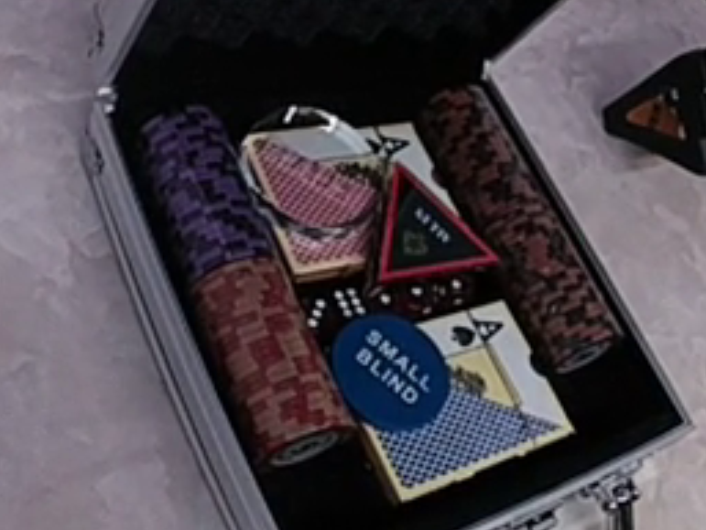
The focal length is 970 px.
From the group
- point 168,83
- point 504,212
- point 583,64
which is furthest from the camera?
point 583,64

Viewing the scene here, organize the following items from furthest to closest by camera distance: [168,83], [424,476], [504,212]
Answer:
1. [504,212]
2. [168,83]
3. [424,476]

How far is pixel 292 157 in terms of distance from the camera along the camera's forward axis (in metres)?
0.399

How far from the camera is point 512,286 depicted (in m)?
0.415

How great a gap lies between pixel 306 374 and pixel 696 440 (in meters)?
0.223

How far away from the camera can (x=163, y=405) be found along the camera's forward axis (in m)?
0.351

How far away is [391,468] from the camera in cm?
34.6

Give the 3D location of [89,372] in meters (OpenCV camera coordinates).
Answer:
(-0.097, 0.039, 0.346)

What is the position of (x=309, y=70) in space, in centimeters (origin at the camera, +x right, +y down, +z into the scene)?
(-2.0, -8.4, 41.8)

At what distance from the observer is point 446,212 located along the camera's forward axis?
414 mm

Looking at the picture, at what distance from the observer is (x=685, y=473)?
432 millimetres

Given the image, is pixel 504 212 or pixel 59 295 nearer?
pixel 59 295

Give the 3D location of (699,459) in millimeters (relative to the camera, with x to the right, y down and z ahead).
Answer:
(165, 96, 442)

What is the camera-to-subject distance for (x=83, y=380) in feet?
1.128

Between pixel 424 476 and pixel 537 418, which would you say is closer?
pixel 424 476

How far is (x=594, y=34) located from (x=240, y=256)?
0.356m

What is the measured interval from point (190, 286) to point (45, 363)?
0.061m

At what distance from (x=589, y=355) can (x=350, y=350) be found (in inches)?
4.50

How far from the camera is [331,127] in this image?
414mm

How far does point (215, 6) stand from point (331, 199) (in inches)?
3.81

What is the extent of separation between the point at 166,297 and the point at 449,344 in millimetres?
116

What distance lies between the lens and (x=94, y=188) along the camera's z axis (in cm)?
38.1

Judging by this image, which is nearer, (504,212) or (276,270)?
(276,270)
